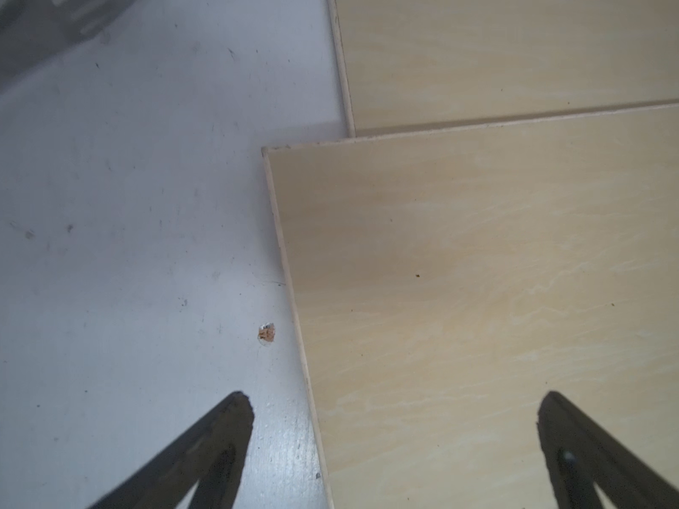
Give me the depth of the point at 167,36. Maybe 7.2 in.
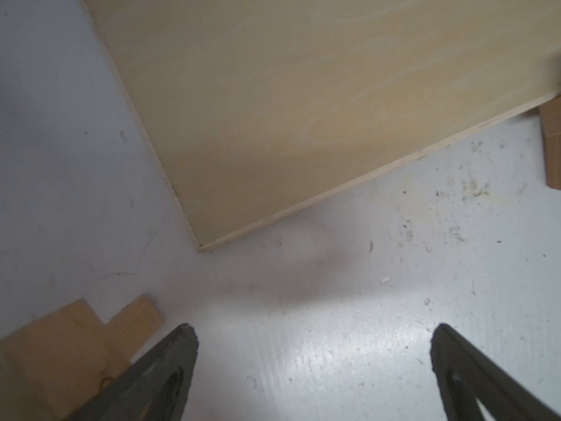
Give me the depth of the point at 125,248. Maybe 5.4 in.
